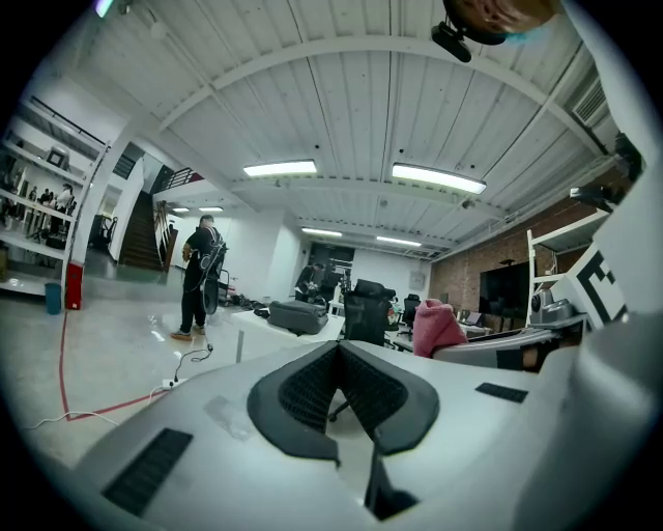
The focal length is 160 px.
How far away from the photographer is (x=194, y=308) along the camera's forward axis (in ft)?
5.104

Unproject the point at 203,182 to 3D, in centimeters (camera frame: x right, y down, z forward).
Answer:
(-370.2, -233.4, 332.2)

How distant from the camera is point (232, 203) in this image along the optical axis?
4342 millimetres

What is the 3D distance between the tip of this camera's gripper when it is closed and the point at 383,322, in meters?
1.575

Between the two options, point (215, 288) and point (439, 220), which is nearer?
point (215, 288)

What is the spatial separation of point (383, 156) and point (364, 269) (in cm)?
360.7

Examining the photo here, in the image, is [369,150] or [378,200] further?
[378,200]

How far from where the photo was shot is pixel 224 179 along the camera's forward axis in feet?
9.443

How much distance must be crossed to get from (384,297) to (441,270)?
4208 mm

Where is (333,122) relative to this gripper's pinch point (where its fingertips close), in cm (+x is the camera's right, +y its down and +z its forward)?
(-3.9, -178.8, 141.4)

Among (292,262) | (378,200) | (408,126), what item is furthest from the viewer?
(292,262)

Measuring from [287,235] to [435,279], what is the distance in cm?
492.7

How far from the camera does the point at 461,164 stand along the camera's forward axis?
1.564m

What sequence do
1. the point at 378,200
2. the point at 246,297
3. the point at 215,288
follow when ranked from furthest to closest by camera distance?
the point at 246,297
the point at 378,200
the point at 215,288

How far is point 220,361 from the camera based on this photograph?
1.295 metres

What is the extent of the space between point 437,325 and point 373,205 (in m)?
3.559

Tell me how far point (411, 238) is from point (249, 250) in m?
4.630

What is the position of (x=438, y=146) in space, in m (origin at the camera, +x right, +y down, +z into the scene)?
(1.280, -1.471, 1.461)

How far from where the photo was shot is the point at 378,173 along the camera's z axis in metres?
2.285

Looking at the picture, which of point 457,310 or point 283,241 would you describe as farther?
point 283,241

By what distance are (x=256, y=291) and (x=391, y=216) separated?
3916 mm

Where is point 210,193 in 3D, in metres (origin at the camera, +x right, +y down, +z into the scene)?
(-3.587, -2.065, 3.581)

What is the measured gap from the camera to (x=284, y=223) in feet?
13.892

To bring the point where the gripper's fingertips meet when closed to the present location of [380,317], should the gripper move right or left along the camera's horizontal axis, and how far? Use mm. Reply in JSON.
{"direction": "right", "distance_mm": 450}

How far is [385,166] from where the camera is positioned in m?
2.088

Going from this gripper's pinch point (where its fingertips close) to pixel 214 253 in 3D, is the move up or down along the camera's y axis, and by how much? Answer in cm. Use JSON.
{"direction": "up", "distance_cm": 19.3}

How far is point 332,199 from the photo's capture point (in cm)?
342.5
